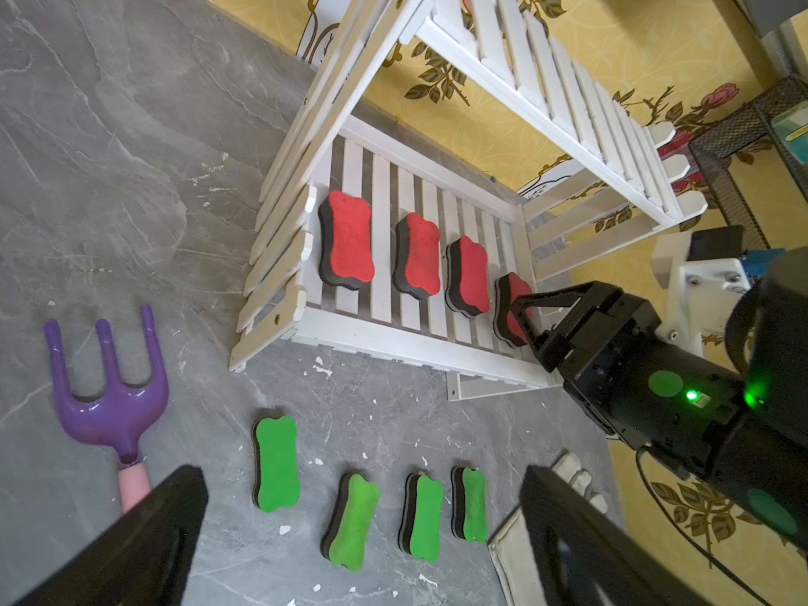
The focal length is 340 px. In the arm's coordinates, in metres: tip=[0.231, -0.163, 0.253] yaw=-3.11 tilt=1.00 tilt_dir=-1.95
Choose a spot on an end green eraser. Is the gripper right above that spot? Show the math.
End green eraser: pixel (468, 522)
Spot straight below the gripper: (206, 464)
Error right in the image ≈ 0.288 m
Error up in the image ≈ -0.062 m
Image right, in the arm's axes = (cos(yaw), sin(yaw)) = (cos(-3.11), sin(-3.11)) = (-1.000, -0.032)
Image up, in the arm's axes = (-sin(yaw), cos(yaw)) = (0.032, -1.000)
Move = error right × image right + error up × image up = 0.288 × (-1.000, -0.032) + (-0.062) × (0.032, -1.000) = (-0.290, 0.053) m
Goal = tip + move = (0.231, -0.163) + (-0.290, 0.053) = (-0.059, -0.110) m
Length of the move = √((-0.290)² + 0.053²) = 0.295 m
Lined up (within 0.02 m)? 0.295 ≥ 0.02, so no
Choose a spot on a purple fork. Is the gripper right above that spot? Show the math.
Purple fork: pixel (111, 419)
Spot straight below the gripper: (206, 464)
Error right in the image ≈ -0.075 m
Error up in the image ≈ 0.031 m
Image right, in the arm's axes = (cos(yaw), sin(yaw)) = (cos(-3.11), sin(-3.11)) = (-1.000, -0.032)
Image up, in the arm's axes = (-sin(yaw), cos(yaw)) = (0.032, -1.000)
Move = error right × image right + error up × image up = -0.075 × (-1.000, -0.032) + 0.031 × (0.032, -1.000) = (0.076, -0.029) m
Goal = tip + move = (0.231, -0.163) + (0.076, -0.029) = (0.307, -0.192) m
Length of the move = √(0.076² + (-0.029)²) = 0.081 m
Lined up (within 0.02 m)? 0.081 ≥ 0.02, so no
